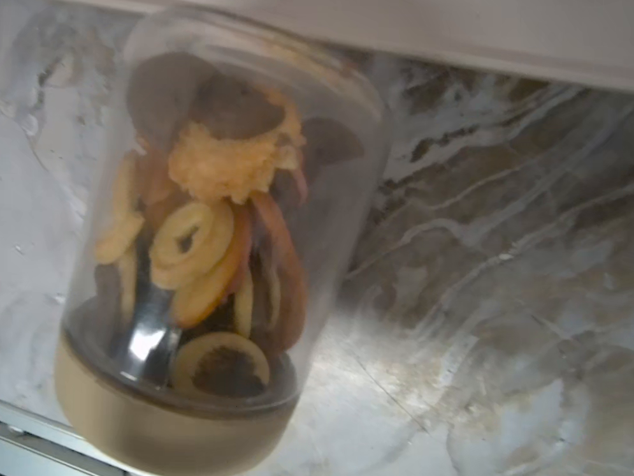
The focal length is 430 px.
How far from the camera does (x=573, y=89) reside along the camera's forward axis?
16.8 cm

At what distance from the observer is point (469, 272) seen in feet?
0.577

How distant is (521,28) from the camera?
16.4 centimetres

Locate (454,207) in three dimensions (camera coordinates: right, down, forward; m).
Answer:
(0.050, -0.010, 0.174)

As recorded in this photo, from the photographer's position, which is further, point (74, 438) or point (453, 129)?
point (74, 438)

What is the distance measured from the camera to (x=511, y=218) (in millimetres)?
173

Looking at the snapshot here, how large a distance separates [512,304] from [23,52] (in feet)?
0.755

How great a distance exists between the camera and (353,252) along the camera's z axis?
6.98 inches

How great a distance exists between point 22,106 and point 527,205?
21.7 cm

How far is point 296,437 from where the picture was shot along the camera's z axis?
0.617ft

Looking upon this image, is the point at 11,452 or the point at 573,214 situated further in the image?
the point at 11,452

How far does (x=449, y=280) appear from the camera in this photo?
0.579ft

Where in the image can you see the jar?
(174, 429)

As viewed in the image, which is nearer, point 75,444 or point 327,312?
point 327,312

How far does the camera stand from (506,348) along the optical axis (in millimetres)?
177

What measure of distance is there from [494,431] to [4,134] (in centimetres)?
24.7

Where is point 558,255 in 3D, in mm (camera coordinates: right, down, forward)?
(86, 7, 173)

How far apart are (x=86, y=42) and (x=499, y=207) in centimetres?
18.0
